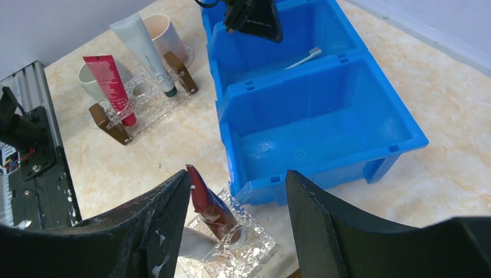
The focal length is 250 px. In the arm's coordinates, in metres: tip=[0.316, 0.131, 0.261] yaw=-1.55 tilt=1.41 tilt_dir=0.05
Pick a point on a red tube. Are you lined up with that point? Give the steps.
Red tube: pixel (101, 63)
Where the gripper would land if it went straight down: (271, 237)
Error right in the image: about -0.250 m
Error up in the image: about 0.251 m
Image right, in the arm's axes = (cos(yaw), sin(yaw)) = (cos(-1.55), sin(-1.55)) = (0.021, -1.000)
Image up, in the arm's axes = (-sin(yaw), cos(yaw)) = (1.000, 0.021)
Move = error right * image right + error up * image up = -0.250 * (0.021, -1.000) + 0.251 * (1.000, 0.021) = (0.246, 0.255) m
New position = tip + move = (0.316, 0.131) + (0.246, 0.255) = (0.562, 0.386) m
Distance to move = sqrt(0.246^2 + 0.255^2) = 0.354 m
Lined up (within 0.02 m)? 0.354 >= 0.02, so no
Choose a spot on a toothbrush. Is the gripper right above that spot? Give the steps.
Toothbrush: pixel (316, 51)
Where the gripper would land if it went straight down: (271, 237)
Error right in the image: about 0.106 m
Error up in the image: about 0.342 m
Image right, in the arm's axes = (cos(yaw), sin(yaw)) = (cos(-1.55), sin(-1.55)) = (0.021, -1.000)
Image up, in the arm's axes = (-sin(yaw), cos(yaw)) = (1.000, 0.021)
Move = error right * image right + error up * image up = 0.106 * (0.021, -1.000) + 0.342 * (1.000, 0.021) = (0.344, -0.099) m
New position = tip + move = (0.316, 0.131) + (0.344, -0.099) = (0.660, 0.032) m
Distance to move = sqrt(0.344^2 + (-0.099)^2) = 0.358 m
Lined up (within 0.02 m)? 0.358 >= 0.02, so no
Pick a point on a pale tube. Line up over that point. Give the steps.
Pale tube: pixel (130, 30)
Where the gripper would land if it went straight down: (271, 237)
Error right in the image: about -0.193 m
Error up in the image: about 0.289 m
Image right, in the arm's axes = (cos(yaw), sin(yaw)) = (cos(-1.55), sin(-1.55)) = (0.021, -1.000)
Image up, in the arm's axes = (-sin(yaw), cos(yaw)) = (1.000, 0.021)
Move = error right * image right + error up * image up = -0.193 * (0.021, -1.000) + 0.289 * (1.000, 0.021) = (0.285, 0.199) m
New position = tip + move = (0.316, 0.131) + (0.285, 0.199) = (0.601, 0.330) m
Distance to move = sqrt(0.285^2 + 0.199^2) = 0.348 m
Already lined up (within 0.02 m)? 0.348 >= 0.02, so no
